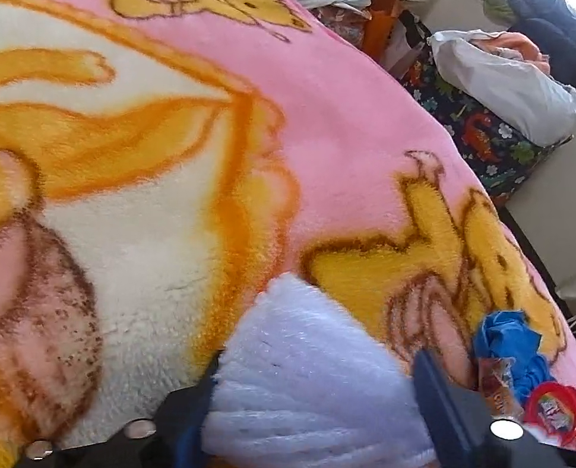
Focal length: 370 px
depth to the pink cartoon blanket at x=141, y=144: 0.152m
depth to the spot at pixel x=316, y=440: 0.084m
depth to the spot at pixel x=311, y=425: 0.086m
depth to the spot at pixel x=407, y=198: 0.190m
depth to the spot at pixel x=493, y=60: 0.762m
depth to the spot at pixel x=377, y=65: 0.341m
